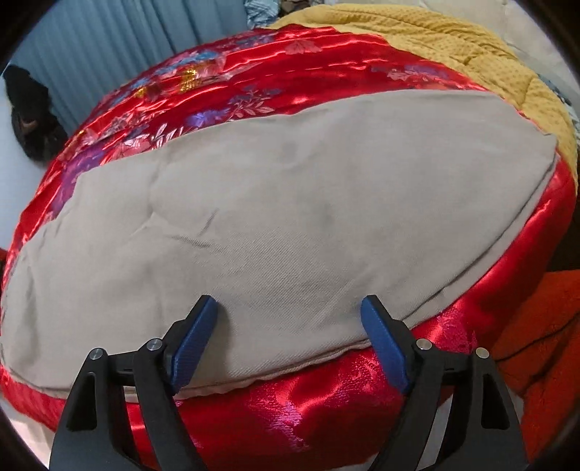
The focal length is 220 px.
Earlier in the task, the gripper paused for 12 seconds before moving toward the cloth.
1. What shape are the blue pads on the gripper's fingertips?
They are roughly rectangular with rounded corners.
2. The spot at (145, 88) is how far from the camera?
36.3 centimeters
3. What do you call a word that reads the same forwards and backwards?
A palindrome
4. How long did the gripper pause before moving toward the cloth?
12 seconds
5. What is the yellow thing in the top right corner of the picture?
It is a piece of yellow fabric with a textured, quilted look.
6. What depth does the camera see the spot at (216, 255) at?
12.8 centimeters
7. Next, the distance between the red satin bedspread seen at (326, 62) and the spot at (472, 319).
44.3 centimeters
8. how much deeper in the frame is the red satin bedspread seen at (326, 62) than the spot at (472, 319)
22.9 centimeters
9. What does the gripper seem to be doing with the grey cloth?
It seems to be handling the grey cloth on a bed, perhaps to fold it or spread it out.
